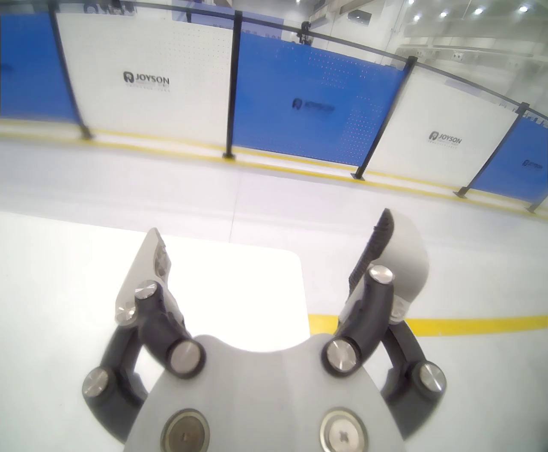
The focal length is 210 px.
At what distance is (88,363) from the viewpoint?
27.4 centimetres

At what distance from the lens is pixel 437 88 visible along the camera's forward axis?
1765mm

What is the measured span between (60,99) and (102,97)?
1.469ft

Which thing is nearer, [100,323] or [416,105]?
[100,323]

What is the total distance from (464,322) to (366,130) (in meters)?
1.733

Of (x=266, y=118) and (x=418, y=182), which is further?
(x=418, y=182)

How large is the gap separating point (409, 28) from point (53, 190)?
3.432 meters

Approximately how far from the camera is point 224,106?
1863 mm

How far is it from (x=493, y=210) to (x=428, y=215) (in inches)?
43.91

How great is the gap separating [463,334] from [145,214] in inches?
82.33

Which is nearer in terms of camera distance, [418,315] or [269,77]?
[418,315]

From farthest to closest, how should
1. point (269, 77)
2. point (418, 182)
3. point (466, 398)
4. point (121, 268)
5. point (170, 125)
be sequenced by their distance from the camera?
1. point (418, 182)
2. point (170, 125)
3. point (269, 77)
4. point (466, 398)
5. point (121, 268)

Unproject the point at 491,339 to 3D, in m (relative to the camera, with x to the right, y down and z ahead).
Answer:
(1.286, 0.711, 1.091)

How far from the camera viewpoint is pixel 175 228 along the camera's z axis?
1.329 m

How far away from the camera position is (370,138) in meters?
2.065

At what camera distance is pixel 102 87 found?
1.741 meters

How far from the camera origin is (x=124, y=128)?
1.998 meters

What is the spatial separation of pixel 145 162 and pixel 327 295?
6.054 ft

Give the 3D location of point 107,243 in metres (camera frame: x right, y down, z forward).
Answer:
(-0.351, 0.053, 0.428)

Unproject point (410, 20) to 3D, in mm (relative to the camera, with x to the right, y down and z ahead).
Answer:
(1352, -1930, 1833)

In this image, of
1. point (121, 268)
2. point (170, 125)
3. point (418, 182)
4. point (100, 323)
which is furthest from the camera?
point (418, 182)

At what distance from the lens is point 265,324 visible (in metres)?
0.363

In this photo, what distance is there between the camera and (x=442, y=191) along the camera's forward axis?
234.0 cm
